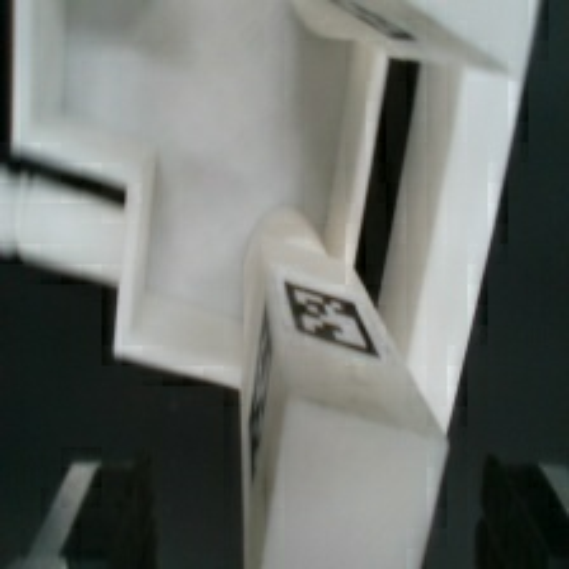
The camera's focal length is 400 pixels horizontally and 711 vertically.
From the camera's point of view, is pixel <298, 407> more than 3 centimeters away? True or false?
true
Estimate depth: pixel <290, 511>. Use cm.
approx. 7.3 centimeters
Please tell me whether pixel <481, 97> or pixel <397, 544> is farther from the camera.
pixel <481, 97>
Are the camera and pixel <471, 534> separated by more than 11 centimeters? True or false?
true
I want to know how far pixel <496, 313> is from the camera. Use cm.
approx. 17.8 centimeters
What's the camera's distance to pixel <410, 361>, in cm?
approx. 14.0 centimeters
